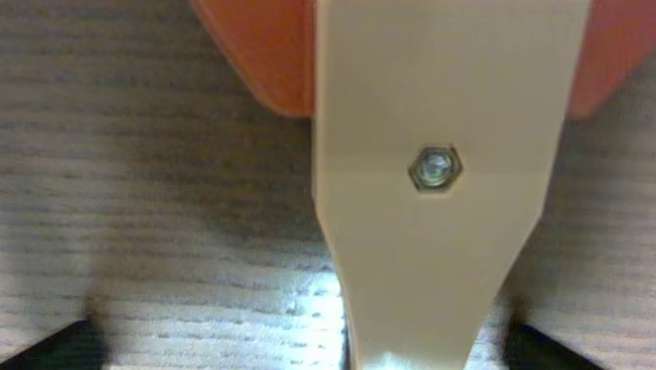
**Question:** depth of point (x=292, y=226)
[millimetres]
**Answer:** Around 86 mm.

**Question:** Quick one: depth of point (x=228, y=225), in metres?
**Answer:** Around 0.085 m.

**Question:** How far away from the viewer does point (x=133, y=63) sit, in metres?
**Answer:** Around 0.073 m.

